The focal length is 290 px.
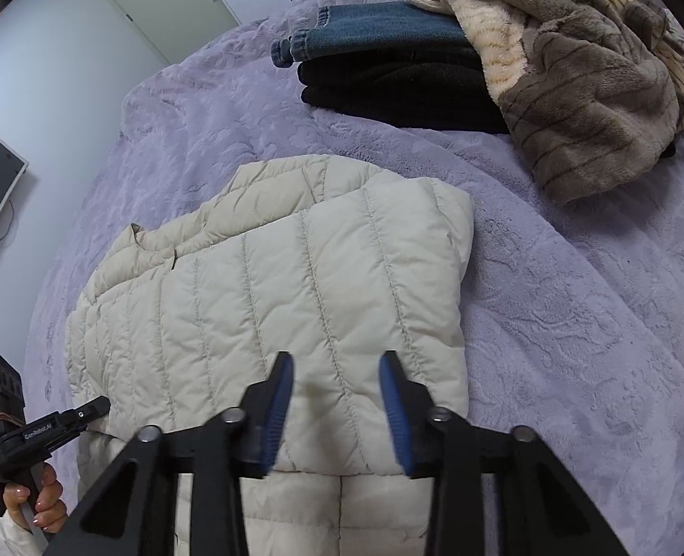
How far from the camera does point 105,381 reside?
0.195 metres

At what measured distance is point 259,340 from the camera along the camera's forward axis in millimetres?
157

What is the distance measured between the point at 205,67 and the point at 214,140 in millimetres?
453

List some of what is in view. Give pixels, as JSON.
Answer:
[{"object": "brown striped fleece", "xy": [588, 88]}]

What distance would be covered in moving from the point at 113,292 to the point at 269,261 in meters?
0.236

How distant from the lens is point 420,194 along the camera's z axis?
0.158m

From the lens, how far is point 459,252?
0.486ft

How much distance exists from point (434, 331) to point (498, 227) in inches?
3.53

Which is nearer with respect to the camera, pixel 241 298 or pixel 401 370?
pixel 401 370

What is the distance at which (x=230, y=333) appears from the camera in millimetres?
161

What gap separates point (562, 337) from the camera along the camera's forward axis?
13.3 centimetres

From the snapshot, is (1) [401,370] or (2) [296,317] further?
(2) [296,317]

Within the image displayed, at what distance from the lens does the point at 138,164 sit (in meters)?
0.503

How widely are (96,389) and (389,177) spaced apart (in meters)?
0.351

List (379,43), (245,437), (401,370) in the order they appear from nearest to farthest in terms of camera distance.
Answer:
1. (245,437)
2. (401,370)
3. (379,43)

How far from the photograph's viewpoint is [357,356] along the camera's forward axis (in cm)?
15.0

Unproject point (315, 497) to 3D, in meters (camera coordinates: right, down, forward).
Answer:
(-0.014, 0.118, 0.123)

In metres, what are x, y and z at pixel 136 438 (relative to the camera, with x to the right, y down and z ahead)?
(-0.059, 0.046, 0.058)
